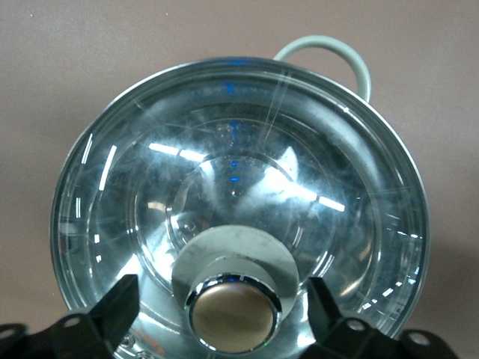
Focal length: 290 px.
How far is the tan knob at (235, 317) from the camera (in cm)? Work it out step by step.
Real span ≈ 3.7 cm
Edge pixels: (191, 317), (274, 317)
Span in the image = 274 − 191 = 83 px
Distance = focal length × real span / span in the image = 290 × 3.7 / 83 = 12.9 cm
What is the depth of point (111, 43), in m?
0.290
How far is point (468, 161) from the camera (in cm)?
31.6
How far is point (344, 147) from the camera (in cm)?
17.1
